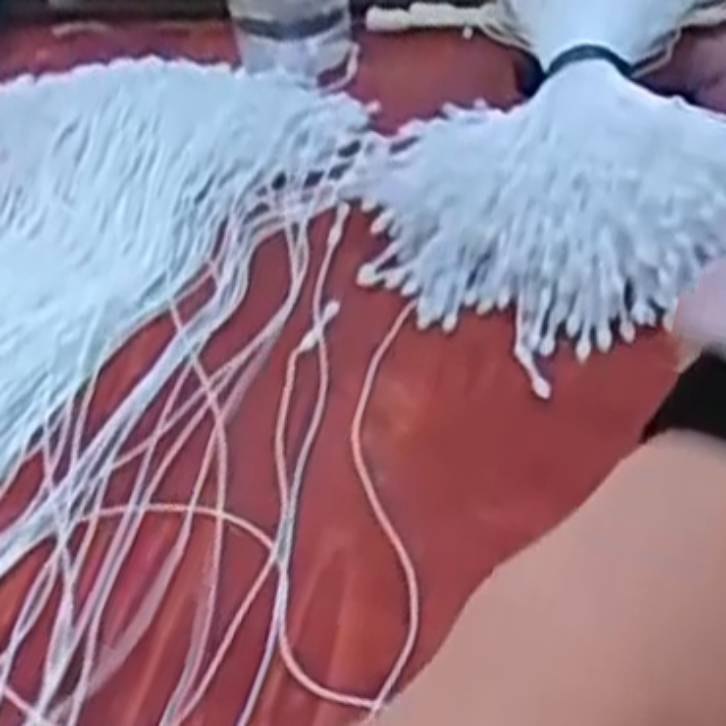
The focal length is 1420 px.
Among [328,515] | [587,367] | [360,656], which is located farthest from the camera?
[587,367]

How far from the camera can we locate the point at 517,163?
603mm

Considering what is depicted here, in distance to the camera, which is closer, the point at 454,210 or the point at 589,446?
the point at 589,446

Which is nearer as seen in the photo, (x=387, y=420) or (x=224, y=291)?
(x=387, y=420)

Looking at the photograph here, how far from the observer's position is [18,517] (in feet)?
1.728

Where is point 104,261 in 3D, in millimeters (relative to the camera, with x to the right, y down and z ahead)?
(-114, -45, 647)

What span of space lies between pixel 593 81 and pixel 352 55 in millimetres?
207

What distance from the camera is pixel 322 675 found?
45.4cm

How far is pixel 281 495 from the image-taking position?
51.6 cm

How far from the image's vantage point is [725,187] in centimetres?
57.5

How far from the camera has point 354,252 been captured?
2.100ft

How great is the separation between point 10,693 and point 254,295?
21.3 centimetres

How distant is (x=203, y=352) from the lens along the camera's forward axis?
591 mm

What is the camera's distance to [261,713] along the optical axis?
45.0 cm

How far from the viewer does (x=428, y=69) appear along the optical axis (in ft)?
2.657

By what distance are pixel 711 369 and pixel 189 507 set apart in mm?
260

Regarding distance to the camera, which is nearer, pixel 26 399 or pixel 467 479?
pixel 467 479

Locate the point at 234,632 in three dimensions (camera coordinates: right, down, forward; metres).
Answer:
(-0.041, 0.088, 0.469)

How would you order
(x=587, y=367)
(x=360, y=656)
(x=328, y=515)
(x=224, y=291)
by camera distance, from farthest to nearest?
(x=224, y=291)
(x=587, y=367)
(x=328, y=515)
(x=360, y=656)

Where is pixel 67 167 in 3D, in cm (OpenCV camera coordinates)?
(-14.0, -9.3, 69.4)

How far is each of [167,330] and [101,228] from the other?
0.086m

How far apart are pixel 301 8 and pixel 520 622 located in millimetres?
554

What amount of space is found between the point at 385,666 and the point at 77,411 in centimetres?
18.6
